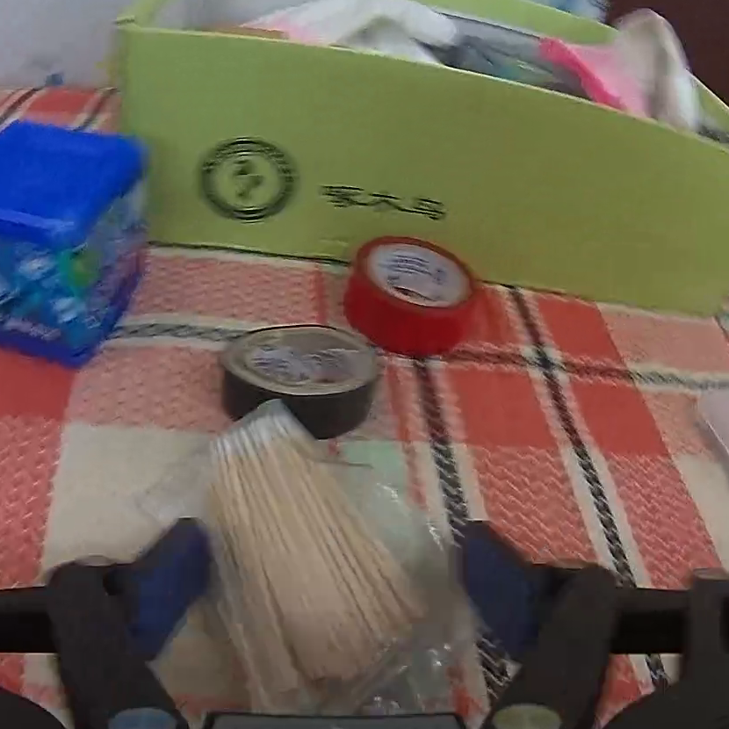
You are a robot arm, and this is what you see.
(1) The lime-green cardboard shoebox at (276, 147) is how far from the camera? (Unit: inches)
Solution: 8.5
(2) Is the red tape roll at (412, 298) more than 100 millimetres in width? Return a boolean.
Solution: false
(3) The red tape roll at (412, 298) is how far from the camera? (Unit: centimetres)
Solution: 21.7
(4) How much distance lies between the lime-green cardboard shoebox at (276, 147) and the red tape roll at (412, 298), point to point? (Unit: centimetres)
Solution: 7.0
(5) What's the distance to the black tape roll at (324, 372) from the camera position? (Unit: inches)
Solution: 7.3
